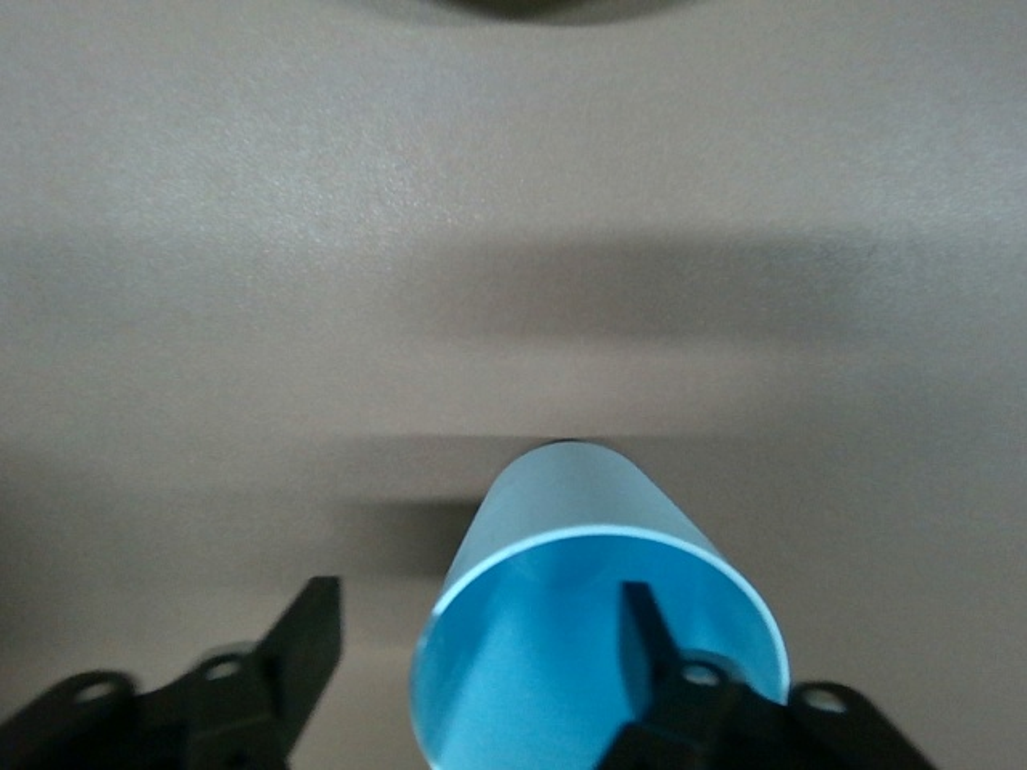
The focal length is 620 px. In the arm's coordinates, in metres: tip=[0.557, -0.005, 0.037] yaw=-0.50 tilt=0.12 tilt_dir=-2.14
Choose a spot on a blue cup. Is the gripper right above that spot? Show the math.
Blue cup: at (519, 688)
Going straight down, the gripper lands at: (483, 593)
Gap right in the image ≈ 0.010 m
Gap up in the image ≈ -0.020 m
Image right, in the arm's axes = (cos(yaw), sin(yaw)) = (cos(-0.50), sin(-0.50)) = (0.878, -0.479)
Image up, in the arm's axes = (-sin(yaw), cos(yaw)) = (0.479, 0.878)
Move = gap right · image right + gap up · image up = 0.010 · (0.878, -0.479) + (-0.020) · (0.479, 0.878) = (-0.001, -0.022) m
New position = tip + move = (0.557, -0.005) + (-0.001, -0.022) = (0.556, -0.027) m
Distance to move = √((-0.001)² + (-0.022)²) = 0.022 m
Lined up (within 0.02 m)? 0.022 ≥ 0.02, so no
